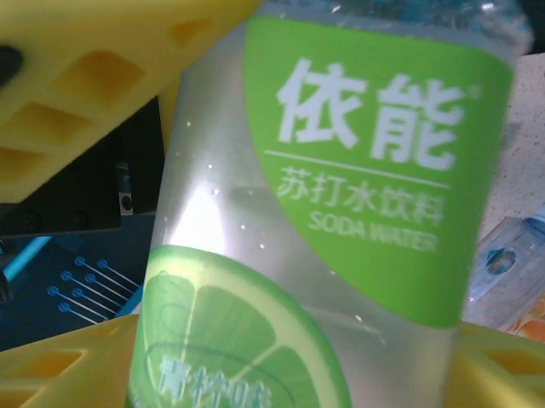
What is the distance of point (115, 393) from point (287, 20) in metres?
0.087

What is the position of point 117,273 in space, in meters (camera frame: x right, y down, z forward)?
(-0.331, 0.140, 0.704)

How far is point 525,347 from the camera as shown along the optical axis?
70mm

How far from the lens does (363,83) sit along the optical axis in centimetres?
4.9

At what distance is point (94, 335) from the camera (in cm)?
7.6

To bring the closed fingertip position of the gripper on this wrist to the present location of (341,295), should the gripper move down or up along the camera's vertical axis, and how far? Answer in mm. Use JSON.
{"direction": "up", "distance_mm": 21}

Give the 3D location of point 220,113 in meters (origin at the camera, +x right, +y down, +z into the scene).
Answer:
(-0.008, -0.015, 0.053)

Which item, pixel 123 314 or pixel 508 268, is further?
pixel 123 314

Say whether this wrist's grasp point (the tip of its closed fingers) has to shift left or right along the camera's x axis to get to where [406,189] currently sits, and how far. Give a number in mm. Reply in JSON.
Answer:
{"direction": "right", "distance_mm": 19}

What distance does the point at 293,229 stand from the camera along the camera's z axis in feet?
0.170

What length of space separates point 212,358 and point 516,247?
0.352 m

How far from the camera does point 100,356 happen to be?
71mm

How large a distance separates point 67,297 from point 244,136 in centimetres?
75.4

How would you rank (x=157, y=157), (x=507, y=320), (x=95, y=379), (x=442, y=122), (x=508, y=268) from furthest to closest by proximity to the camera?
(x=508, y=268)
(x=507, y=320)
(x=157, y=157)
(x=95, y=379)
(x=442, y=122)

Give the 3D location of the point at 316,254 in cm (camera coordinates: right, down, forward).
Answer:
(0.7, 0.7, 5.2)

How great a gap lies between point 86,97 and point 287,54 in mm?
30

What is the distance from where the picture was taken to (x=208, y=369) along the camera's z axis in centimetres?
5.5

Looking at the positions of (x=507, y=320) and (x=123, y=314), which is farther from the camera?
(x=123, y=314)

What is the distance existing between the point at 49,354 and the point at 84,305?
0.718 meters

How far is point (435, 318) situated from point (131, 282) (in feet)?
2.506

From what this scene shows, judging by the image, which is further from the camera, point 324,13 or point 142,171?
point 142,171

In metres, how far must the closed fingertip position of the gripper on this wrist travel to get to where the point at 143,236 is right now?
0.689

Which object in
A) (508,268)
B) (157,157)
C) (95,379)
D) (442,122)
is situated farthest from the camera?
(508,268)

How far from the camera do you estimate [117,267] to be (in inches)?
27.61

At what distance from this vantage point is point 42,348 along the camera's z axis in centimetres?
7.1

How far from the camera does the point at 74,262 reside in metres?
0.654

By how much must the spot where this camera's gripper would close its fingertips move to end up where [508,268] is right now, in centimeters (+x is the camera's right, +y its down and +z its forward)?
(21.6, 2.2, 21.2)
